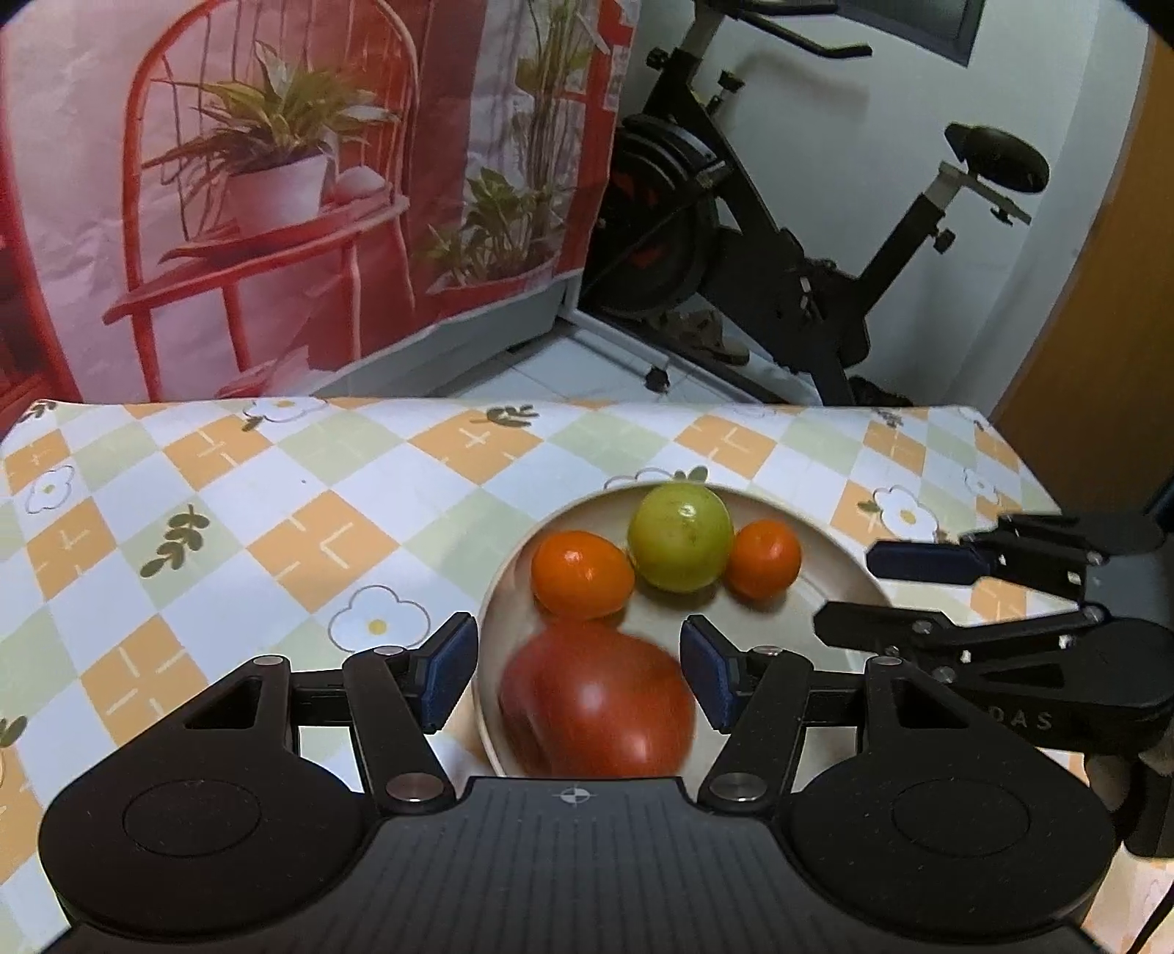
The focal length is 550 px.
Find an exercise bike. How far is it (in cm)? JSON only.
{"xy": [662, 249], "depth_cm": 114.2}
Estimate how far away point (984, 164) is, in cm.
61.6
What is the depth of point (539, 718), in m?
0.15
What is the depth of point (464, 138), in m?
0.71
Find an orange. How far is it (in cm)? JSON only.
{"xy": [580, 574], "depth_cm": 21.4}
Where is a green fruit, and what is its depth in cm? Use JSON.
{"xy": [682, 528], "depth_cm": 23.3}
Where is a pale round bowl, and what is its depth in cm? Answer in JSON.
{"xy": [829, 574], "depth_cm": 25.5}
